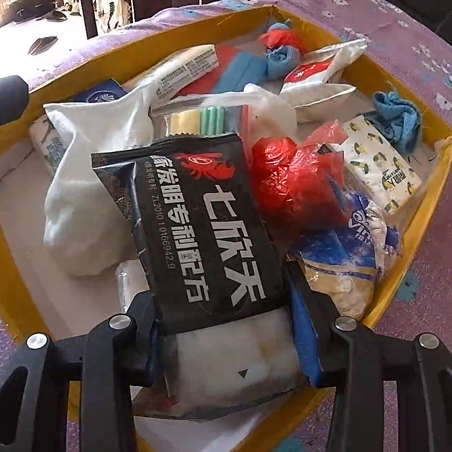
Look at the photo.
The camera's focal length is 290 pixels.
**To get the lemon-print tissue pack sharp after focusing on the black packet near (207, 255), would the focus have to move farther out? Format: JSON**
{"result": "yes"}

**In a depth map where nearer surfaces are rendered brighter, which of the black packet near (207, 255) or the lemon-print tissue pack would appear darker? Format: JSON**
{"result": "the lemon-print tissue pack"}

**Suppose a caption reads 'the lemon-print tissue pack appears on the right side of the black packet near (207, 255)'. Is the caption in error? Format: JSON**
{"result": "no"}

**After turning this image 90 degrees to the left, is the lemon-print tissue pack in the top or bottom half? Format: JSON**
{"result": "top"}

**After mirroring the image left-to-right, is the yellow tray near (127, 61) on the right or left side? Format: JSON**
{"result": "right"}

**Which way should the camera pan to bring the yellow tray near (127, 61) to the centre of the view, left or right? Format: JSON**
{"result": "left"}

